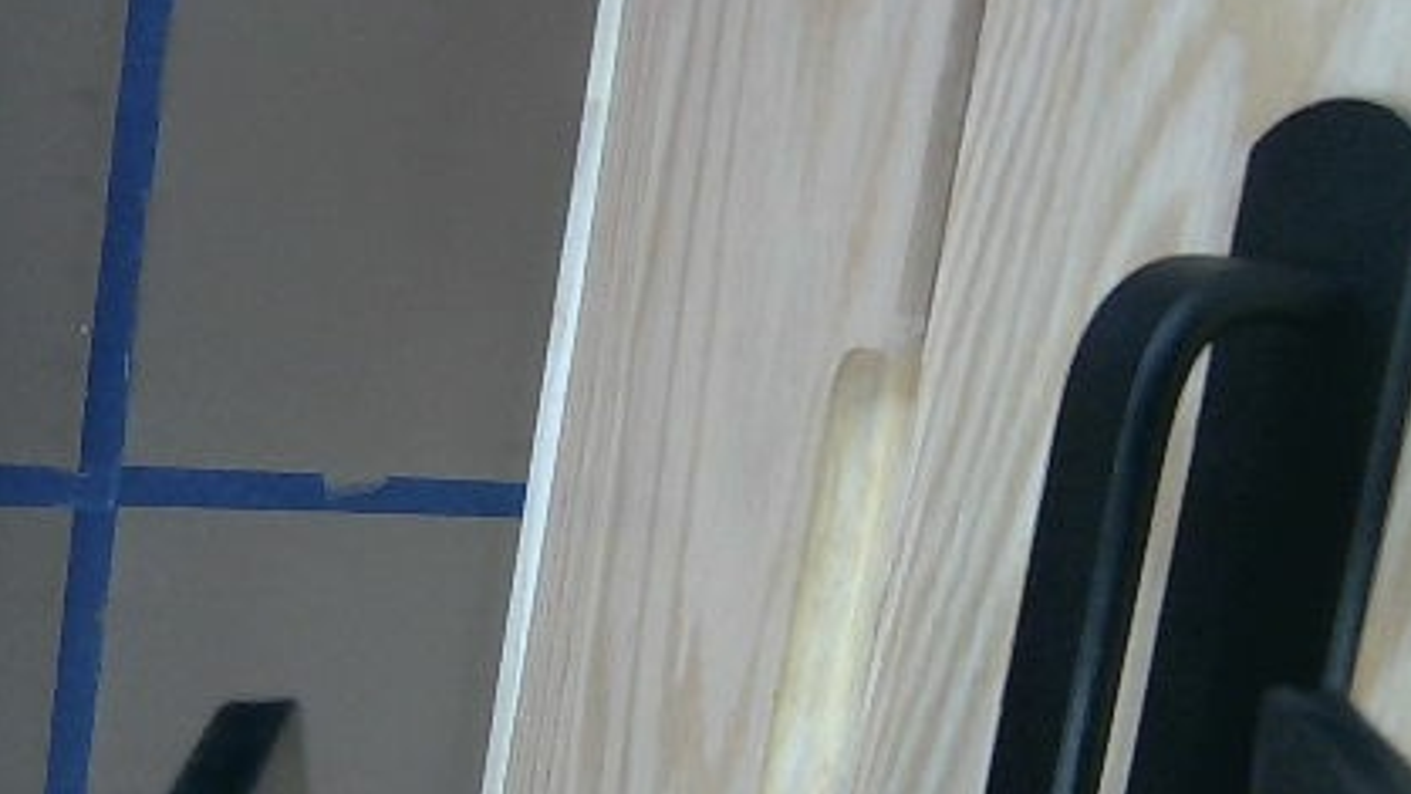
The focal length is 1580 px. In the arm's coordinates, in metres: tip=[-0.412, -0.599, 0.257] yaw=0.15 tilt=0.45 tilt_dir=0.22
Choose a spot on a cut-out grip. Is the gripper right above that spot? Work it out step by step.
Cut-out grip: pixel (811, 674)
Where the gripper would land: (280, 358)
Error right in the picture ≈ 0.066 m
Error up in the picture ≈ -0.041 m
Picture right, in the arm's axes = (cos(yaw), sin(yaw)) = (cos(0.15), sin(0.15)) = (0.989, 0.149)
Picture up, in the arm's axes = (-sin(yaw), cos(yaw)) = (-0.149, 0.989)
Move = error right × picture right + error up × picture up = 0.066 × (0.989, 0.149) + (-0.041) × (-0.149, 0.989) = (0.071, -0.031) m
New position = tip + move = (-0.412, -0.599) + (0.071, -0.031) = (-0.341, -0.630) m
Length of the move = √(0.071² + (-0.031)²) = 0.077 m
Lined up (within 0.02 m)? 0.077 ≥ 0.02, so no
